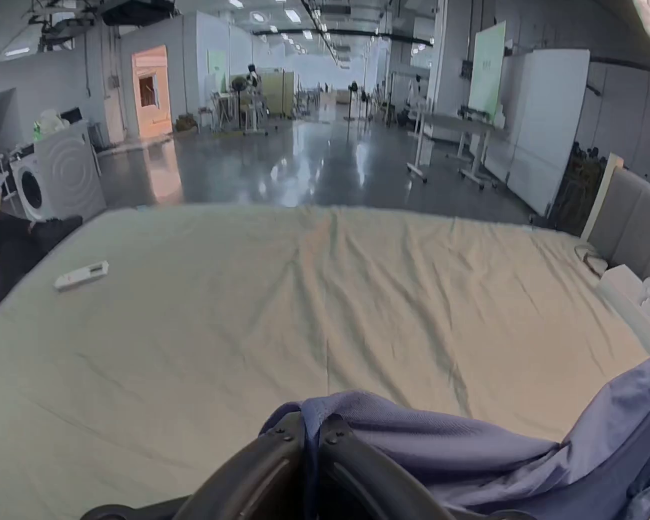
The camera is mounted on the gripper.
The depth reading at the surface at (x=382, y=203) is 2.29 meters.
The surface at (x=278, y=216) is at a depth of 0.80 meters.
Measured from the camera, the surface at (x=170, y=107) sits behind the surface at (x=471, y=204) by 3.13 meters.
